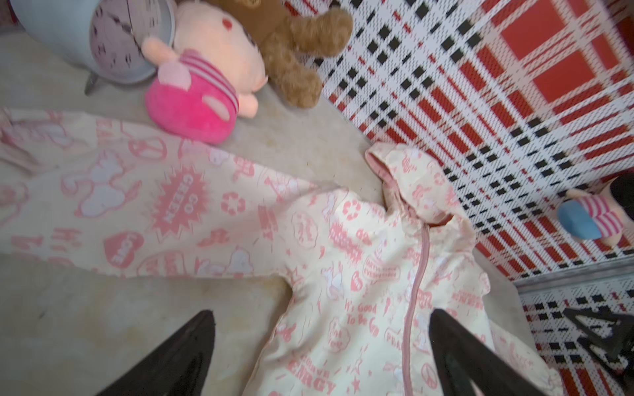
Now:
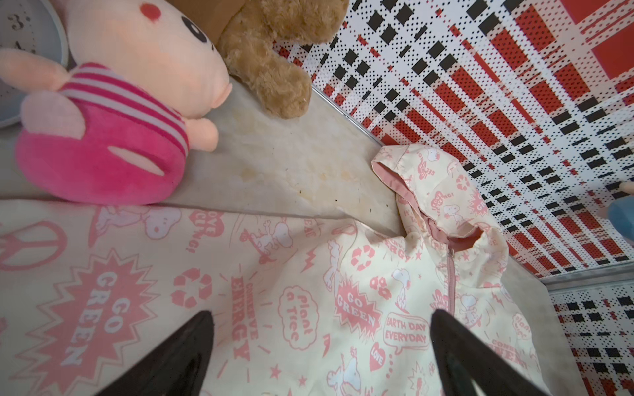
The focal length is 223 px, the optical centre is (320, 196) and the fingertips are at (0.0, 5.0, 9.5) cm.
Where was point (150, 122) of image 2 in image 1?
[222, 89]
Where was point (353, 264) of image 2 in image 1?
[344, 213]
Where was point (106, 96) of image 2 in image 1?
[200, 69]
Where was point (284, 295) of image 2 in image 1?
[295, 215]
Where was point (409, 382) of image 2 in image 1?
[380, 298]
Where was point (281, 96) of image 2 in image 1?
[300, 90]
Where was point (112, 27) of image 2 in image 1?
[206, 30]
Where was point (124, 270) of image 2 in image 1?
[197, 177]
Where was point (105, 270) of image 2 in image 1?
[187, 173]
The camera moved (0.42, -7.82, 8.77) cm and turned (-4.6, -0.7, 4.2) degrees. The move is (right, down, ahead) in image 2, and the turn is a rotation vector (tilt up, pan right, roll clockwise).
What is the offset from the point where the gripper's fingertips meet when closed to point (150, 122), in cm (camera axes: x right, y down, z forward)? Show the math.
Match in image 1: (222, 89)
Lens distortion: small
With the camera's turn undone = (222, 89) rotated by (4.6, 0.7, -4.2) degrees = (213, 75)
Parallax in x = 213 - 150 = 63 px
Pixels from centre = 213 - 320 = -107 px
Depth = (focal length × move right - pixels from centre × move ahead) / parallax = (223 × 0.42 - (-107) × 8.77) / 63 = (93.66 - (-938.39)) / 63 = 1032.05 / 63 = 16.4 cm
Right of the camera ≈ -12.6 cm
Down from the camera ≈ -5.0 cm
Offset = (right, down, depth) - fingertips = (-12.6, -5.0, 16.4) - (0.0, 5.0, 9.5) = (-12.6, -10.0, 6.9) cm
Is that point where the fingertips would close? no
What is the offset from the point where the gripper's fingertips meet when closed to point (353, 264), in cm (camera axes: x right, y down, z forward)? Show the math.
Match in image 1: (344, 213)
Lens distortion: small
With the camera's turn undone = (344, 213) rotated by (4.6, 0.7, -4.2) degrees = (347, 193)
Parallax in y = 193 - 264 = -71 px
Pixels from centre = 193 - 196 = -3 px
Depth = (focal length × move down - pixels from centre × move ahead) / parallax = (223 × (-7.82) - (-3) × 8.77) / (-71) = (-1743.86 - (-26.31)) / (-71) = -1717.55 / (-71) = 24.2 cm
Right of the camera ≈ 3.6 cm
Down from the camera ≈ 7.0 cm
Offset = (right, down, depth) - fingertips = (3.6, 7.0, 24.2) - (0.0, 5.0, 9.5) = (3.6, 2.0, 14.7) cm
Is that point where the fingertips would close? no
